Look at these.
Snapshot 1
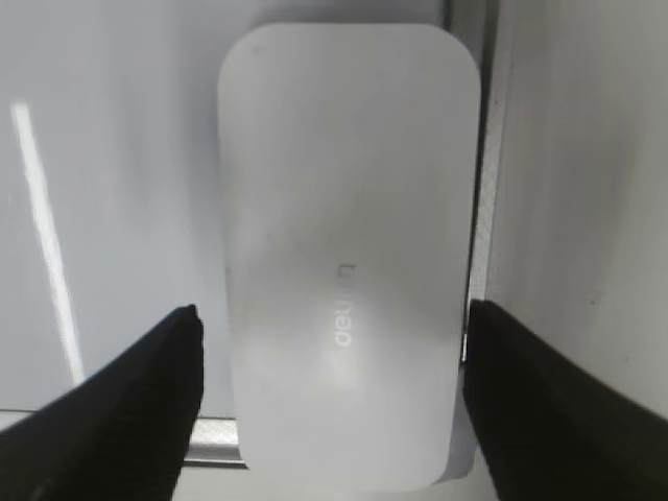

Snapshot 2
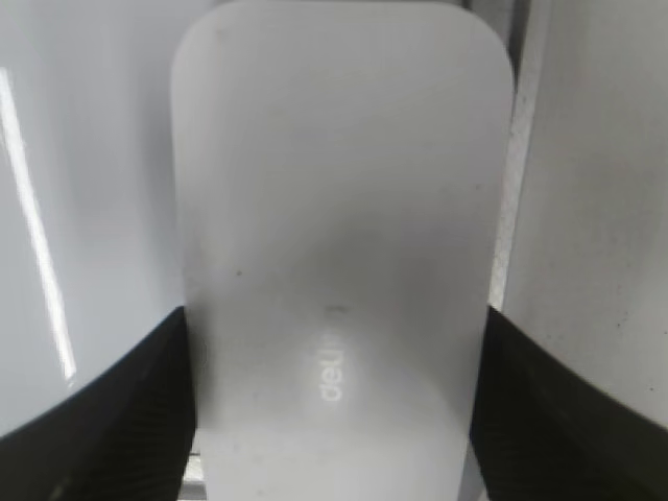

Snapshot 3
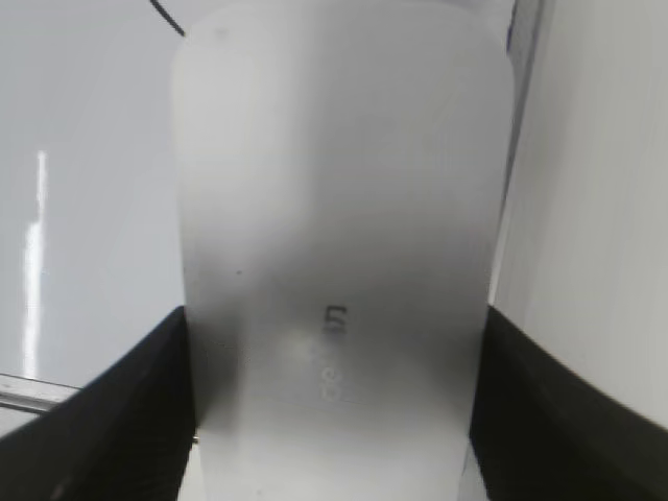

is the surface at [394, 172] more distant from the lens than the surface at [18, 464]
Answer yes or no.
yes
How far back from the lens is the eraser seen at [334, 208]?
9.7 centimeters
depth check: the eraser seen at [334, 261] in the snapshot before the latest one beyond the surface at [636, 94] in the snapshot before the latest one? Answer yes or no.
no
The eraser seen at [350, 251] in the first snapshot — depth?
12.7 centimeters
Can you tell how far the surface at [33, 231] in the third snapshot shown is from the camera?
27.3 centimeters
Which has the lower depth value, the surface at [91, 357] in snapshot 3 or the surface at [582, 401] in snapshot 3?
the surface at [582, 401] in snapshot 3
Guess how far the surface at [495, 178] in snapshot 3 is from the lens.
9.5 centimeters
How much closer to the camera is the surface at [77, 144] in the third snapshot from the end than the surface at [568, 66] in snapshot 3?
10.5 centimeters
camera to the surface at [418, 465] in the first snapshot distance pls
14.8 centimeters
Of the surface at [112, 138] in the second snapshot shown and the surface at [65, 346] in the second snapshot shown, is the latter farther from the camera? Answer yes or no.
yes
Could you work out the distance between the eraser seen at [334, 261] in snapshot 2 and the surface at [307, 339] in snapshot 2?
1.8 centimeters
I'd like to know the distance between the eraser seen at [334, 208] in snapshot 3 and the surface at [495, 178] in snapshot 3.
3.0 centimeters
